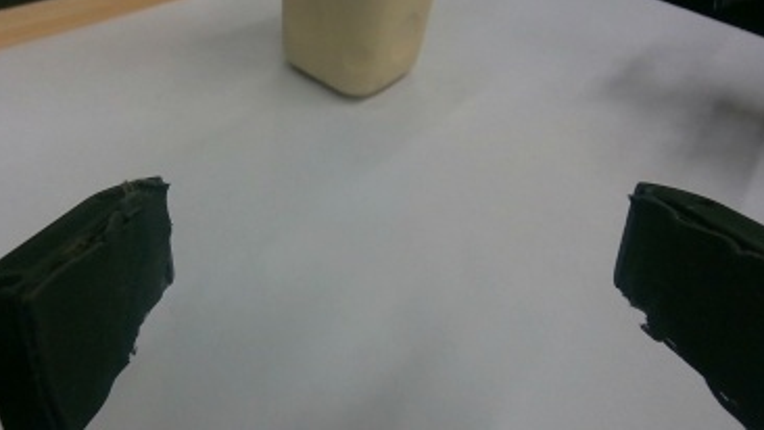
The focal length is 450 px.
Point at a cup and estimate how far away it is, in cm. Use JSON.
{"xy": [360, 5], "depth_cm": 26.2}
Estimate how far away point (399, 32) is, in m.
0.291
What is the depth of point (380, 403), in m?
0.177
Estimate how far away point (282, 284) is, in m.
0.207
